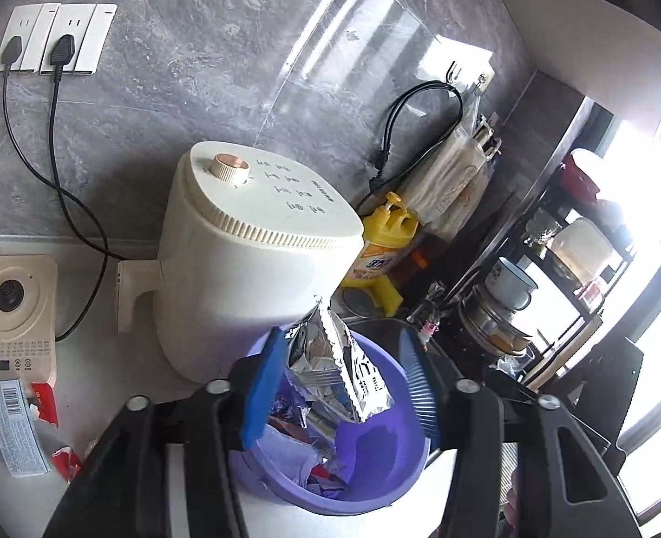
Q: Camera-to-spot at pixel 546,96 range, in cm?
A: 50 centimeters
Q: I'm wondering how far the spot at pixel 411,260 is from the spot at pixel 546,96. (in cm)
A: 63 centimeters
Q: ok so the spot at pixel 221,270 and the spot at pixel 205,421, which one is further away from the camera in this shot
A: the spot at pixel 221,270
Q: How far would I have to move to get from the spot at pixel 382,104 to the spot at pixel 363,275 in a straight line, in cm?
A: 37 centimeters
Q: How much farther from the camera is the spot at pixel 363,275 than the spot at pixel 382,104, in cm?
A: 21 centimeters
